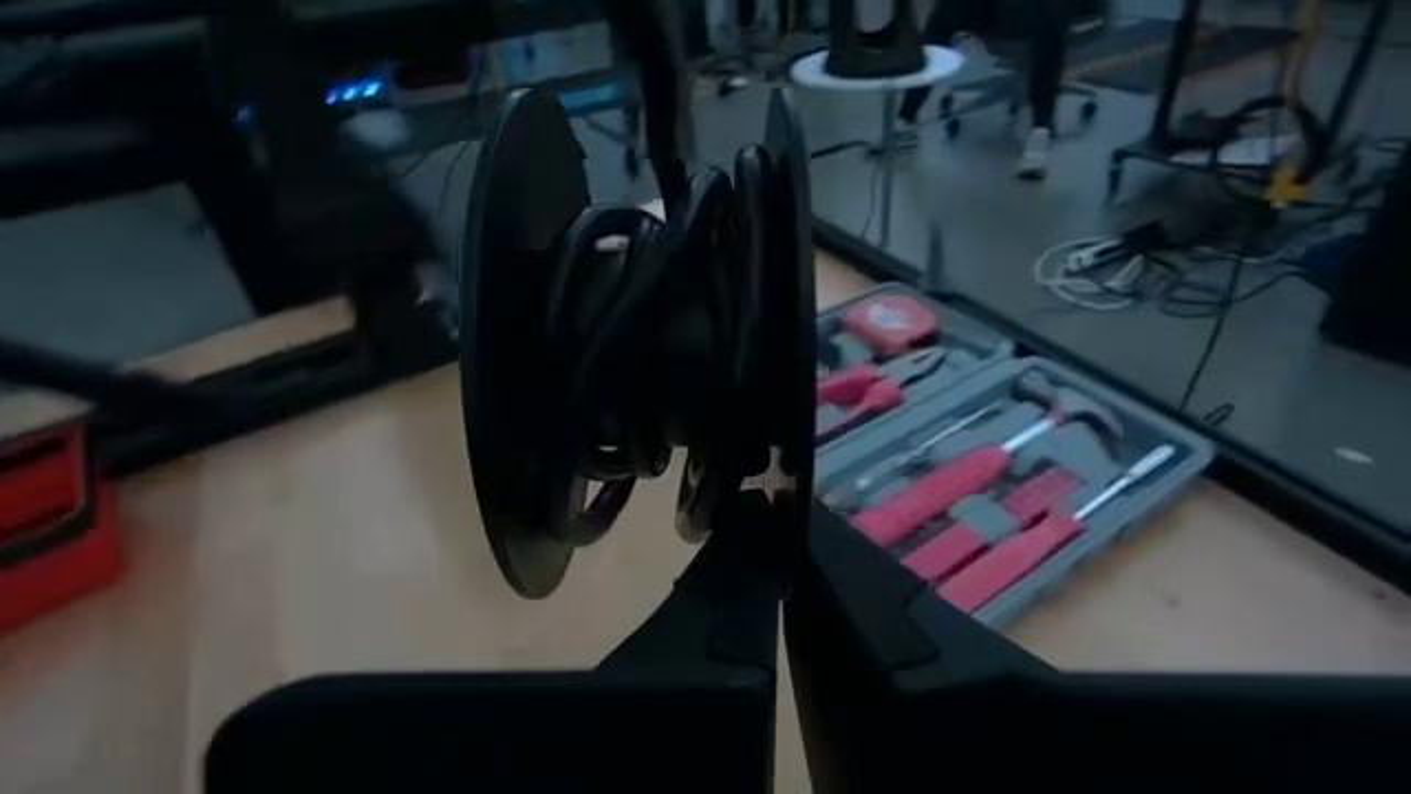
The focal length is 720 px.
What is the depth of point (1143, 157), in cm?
258.7
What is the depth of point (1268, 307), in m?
1.933
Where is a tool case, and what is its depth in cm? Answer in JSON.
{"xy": [997, 550], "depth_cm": 34.4}
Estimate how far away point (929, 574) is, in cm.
34.1
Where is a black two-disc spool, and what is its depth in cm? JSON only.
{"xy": [640, 312], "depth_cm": 10.6}
